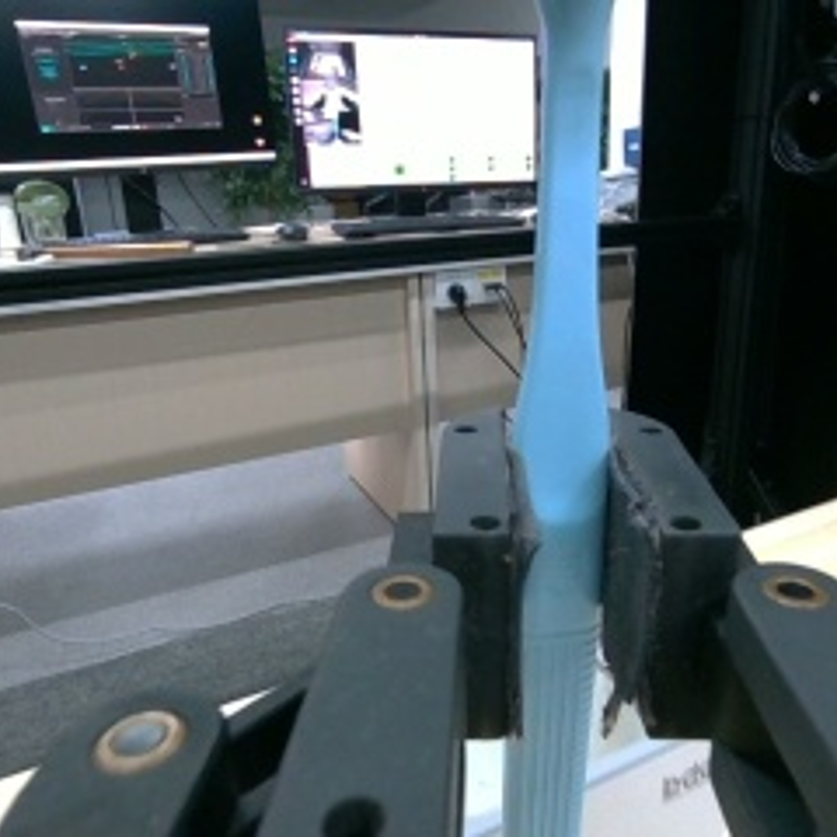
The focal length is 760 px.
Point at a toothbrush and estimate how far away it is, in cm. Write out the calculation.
Pixel: (566, 350)
Opposite edges: (514, 417), (608, 419)
Span in pixels = √((608 − 514)² + (419 − 417)²) = 94 px
Actual span ≈ 1.1 cm
Depth = focal length × actual span / span in pixels = 760 × 1.1 / 94 = 8.9 cm
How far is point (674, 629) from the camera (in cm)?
7.8
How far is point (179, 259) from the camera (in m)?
0.924
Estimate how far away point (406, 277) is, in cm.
159.3
